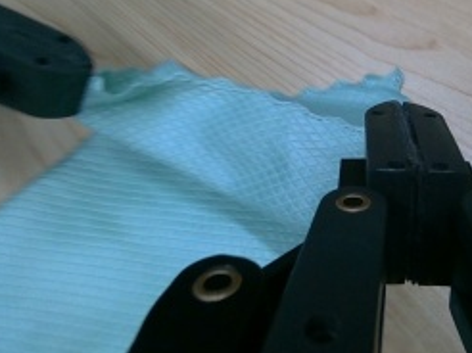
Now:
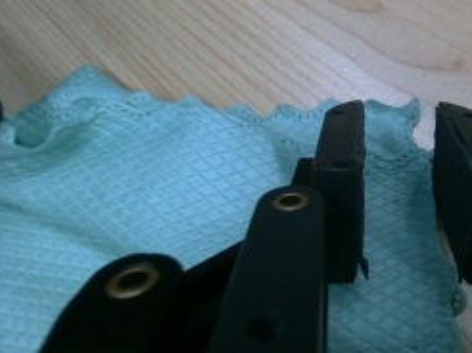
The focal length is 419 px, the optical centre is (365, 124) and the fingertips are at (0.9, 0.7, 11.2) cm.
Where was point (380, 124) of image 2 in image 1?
[377, 89]
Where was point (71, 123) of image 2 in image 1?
[148, 83]
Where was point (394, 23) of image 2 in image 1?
[385, 20]
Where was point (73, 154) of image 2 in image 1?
[153, 108]
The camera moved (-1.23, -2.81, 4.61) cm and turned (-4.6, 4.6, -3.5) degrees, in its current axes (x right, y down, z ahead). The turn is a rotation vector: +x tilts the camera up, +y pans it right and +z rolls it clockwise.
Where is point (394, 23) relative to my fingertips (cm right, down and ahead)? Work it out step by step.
In image 1: (385, 20)
Lens distortion: small
Without the rotation = (385, 20) rotated by (4.6, -4.6, 3.5) degrees = (359, -16)
Parallax in y = -16 - 23 = -39 px
Pixels from centre = -16 - 124 = -140 px
Depth = (focal length · move down - pixels from centre · move ahead) / parallax = (419 · (-2.81) - (-140) · 4.61) / (-39) = (-1177.39 - (-645.4)) / (-39) = -531.99 / (-39) = 13.6 cm
Right of the camera = (x - centre x) · depth / focal length = (394 - 365) · 13.6 / 419 = 0.9 cm
Down from the camera = (y - centre y) · depth / focal length = (23 - 124) · 13.6 / 419 = -3.3 cm
From the fingertips = (right, down, depth) - fingertips = (0.9, -3.3, 13.6) - (0.9, 0.7, 11.2) = (0.0, -4.0, 2.4) cm
Is that point where the fingertips would close? no
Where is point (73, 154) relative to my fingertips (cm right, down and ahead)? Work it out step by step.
In image 1: (153, 108)
Lens distortion: small
Without the rotation = (153, 108) rotated by (4.6, -4.6, 3.5) degrees = (110, 58)
Parallax in y = 58 - 154 = -96 px
Pixels from centre = 58 - 124 = -66 px
Depth = (focal length · move down - pixels from centre · move ahead) / parallax = (419 · (-2.81) - (-66) · 4.61) / (-96) = (-1177.39 - (-304.26)) / (-96) = -873.13 / (-96) = 9.1 cm
Right of the camera = (x - centre x) · depth / focal length = (73 - 365) · 9.1 / 419 = -6.3 cm
Down from the camera = (y - centre y) · depth / focal length = (154 - 124) · 9.1 / 419 = 0.7 cm
From the fingertips = (right, down, depth) - fingertips = (-6.3, 0.7, 9.1) - (0.9, 0.7, 11.2) = (-7.2, 0.0, -2.1) cm
Is that point where the fingertips would close? no
